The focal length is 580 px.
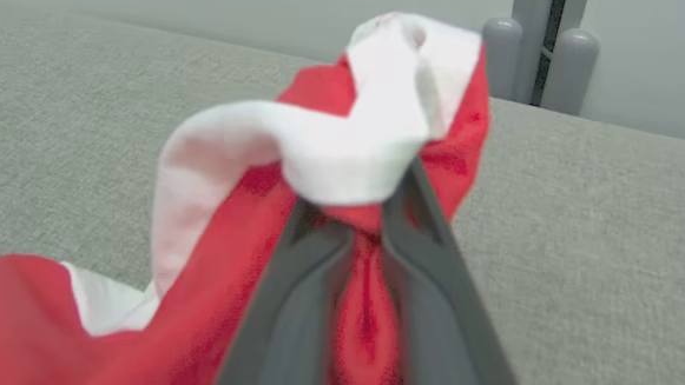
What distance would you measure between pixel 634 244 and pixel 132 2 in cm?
70.0

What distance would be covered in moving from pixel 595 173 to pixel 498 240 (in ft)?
0.22

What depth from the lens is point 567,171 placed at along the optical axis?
26.6 centimetres

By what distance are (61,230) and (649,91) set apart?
0.52m

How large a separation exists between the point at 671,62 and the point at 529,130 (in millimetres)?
311

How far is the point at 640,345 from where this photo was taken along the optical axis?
20.3cm

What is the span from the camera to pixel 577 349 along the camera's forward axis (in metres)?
0.20

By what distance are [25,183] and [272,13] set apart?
0.44 metres

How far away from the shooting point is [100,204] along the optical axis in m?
0.26

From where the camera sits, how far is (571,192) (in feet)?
0.84

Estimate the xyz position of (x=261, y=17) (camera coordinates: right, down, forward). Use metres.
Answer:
(-0.096, -0.208, 0.667)

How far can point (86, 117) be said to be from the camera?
0.999 ft

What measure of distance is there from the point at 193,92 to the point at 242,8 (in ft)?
1.28

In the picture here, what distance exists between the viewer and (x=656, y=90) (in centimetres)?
53.4

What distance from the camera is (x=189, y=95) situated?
316mm

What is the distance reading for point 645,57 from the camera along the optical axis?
514 millimetres

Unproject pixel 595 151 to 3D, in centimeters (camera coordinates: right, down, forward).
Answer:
(12.4, -2.1, 27.8)

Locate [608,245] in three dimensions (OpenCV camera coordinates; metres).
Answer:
(0.108, 0.021, 0.234)
